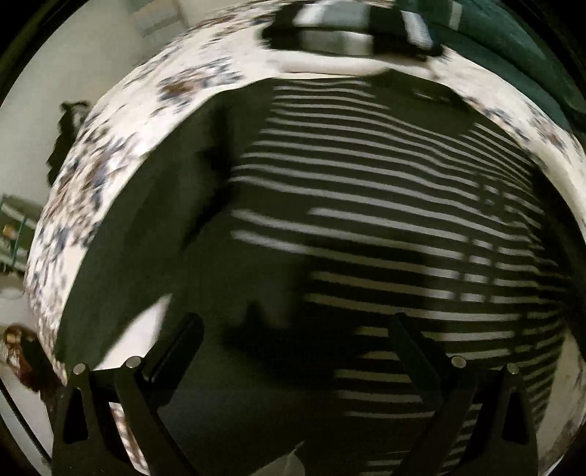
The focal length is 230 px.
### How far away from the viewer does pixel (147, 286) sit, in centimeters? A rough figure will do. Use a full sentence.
In camera coordinates, pixel (147, 286) has a depth of 17 centimeters.

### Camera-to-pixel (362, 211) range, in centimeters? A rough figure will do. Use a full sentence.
The picture puts pixel (362, 211) at a depth of 17 centimeters.

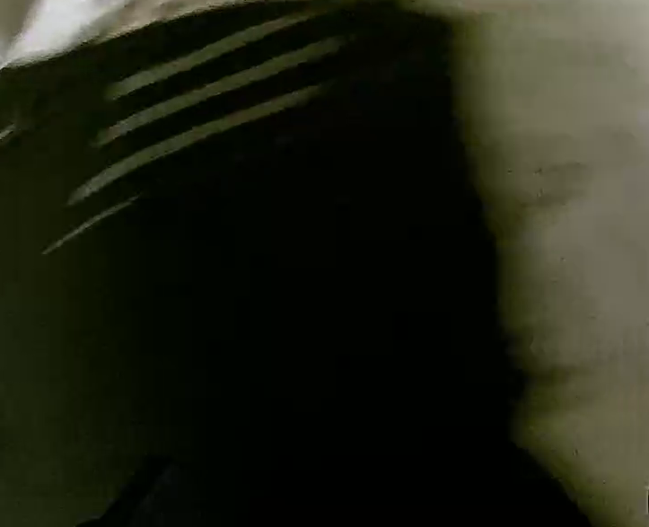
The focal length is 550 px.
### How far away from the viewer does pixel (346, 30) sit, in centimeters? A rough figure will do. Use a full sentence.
In camera coordinates, pixel (346, 30) has a depth of 20 centimeters.

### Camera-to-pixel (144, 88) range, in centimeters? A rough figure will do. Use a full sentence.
The picture puts pixel (144, 88) at a depth of 22 centimeters.

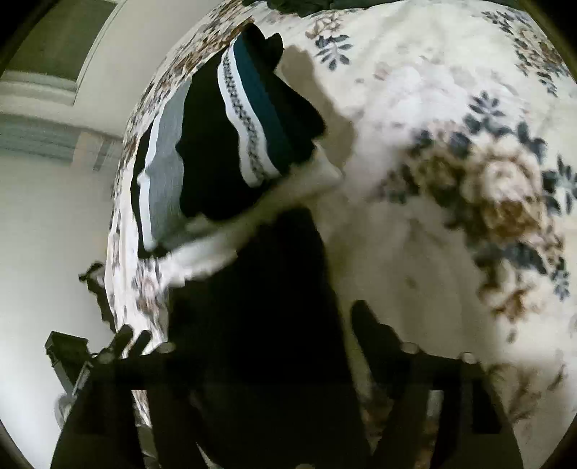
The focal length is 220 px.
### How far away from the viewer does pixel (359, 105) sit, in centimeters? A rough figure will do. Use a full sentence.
In camera coordinates, pixel (359, 105) has a depth of 21 centimeters.

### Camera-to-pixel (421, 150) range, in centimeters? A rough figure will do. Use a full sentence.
The picture puts pixel (421, 150) at a depth of 17 centimeters.

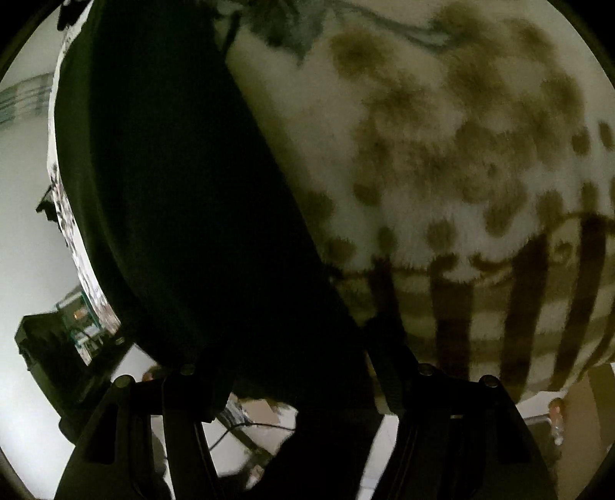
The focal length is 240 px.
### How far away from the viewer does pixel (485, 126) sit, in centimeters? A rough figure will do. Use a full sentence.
In camera coordinates, pixel (485, 126) has a depth of 8 centimeters.

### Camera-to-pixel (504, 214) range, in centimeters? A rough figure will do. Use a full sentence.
The picture puts pixel (504, 214) at a depth of 9 centimeters.

